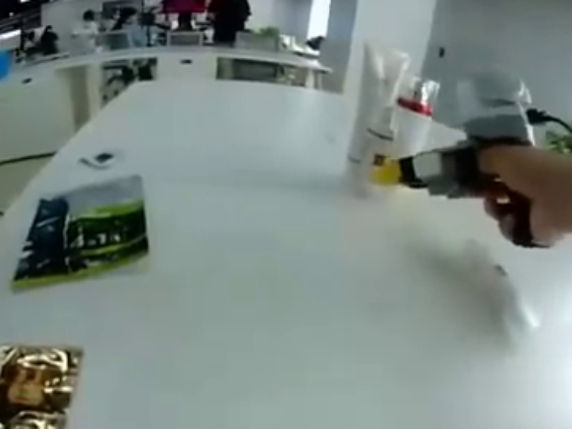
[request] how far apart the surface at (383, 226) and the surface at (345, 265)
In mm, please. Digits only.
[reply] 98
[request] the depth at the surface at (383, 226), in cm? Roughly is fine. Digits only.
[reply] 35
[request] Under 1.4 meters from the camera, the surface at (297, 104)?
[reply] Yes.
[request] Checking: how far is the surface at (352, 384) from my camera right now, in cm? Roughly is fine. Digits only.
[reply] 18
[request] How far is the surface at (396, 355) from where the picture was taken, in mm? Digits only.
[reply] 207
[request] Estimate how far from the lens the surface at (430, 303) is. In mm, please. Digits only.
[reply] 263
